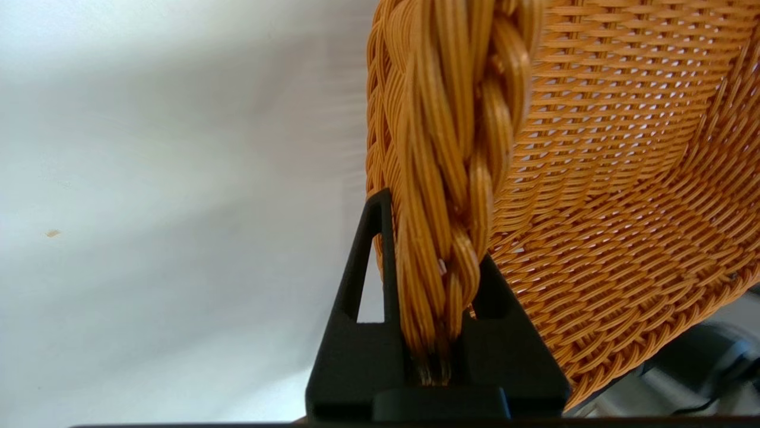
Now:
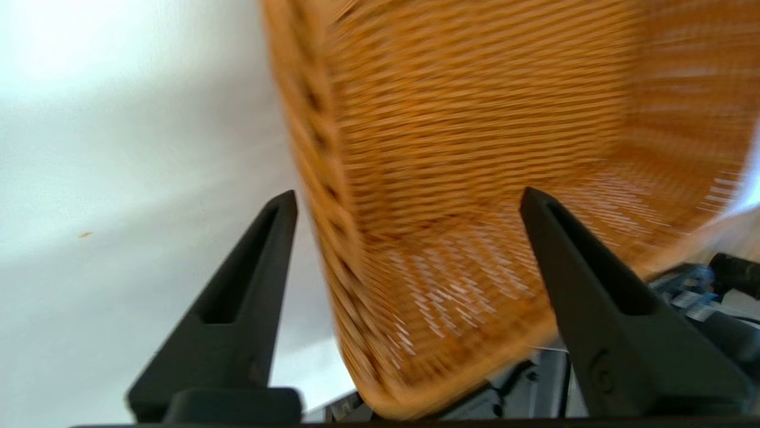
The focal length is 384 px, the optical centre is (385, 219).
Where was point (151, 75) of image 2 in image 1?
[134, 55]
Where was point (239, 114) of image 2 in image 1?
[235, 104]
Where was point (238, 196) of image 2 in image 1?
[230, 195]
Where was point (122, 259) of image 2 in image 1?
[95, 262]
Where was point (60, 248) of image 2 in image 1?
[20, 249]
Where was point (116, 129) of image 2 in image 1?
[90, 115]
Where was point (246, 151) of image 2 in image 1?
[240, 146]
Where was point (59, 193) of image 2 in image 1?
[18, 187]
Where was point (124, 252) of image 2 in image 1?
[98, 255]
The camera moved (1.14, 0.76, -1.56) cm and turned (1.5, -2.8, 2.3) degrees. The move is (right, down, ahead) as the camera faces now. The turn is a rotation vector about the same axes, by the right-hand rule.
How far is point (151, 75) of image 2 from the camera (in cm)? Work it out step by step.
In image 1: (134, 55)
Lens distortion: small
With the camera's turn undone = (134, 55) rotated by (-1.5, 2.8, -2.3) degrees = (156, 81)
Shift in y = 81 - 75 = 6 px, too small to triangulate
Depth ≈ 15.2 cm
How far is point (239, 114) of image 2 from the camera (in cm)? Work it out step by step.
In image 1: (235, 104)
Lens distortion: small
With the camera's turn undone = (235, 104) rotated by (-1.5, 2.8, -2.3) degrees = (253, 122)
Shift in x = 253 - 239 = 14 px
Pixels from centre = 253 - 385 = -132 px
Depth = (focal length * move right - pixels from centre * move ahead) / shift = (384 * 1.14 - (-132) * (-1.56)) / 14 = (437.76 - 205.92) / 14 = 231.84 / 14 = 16.6 cm
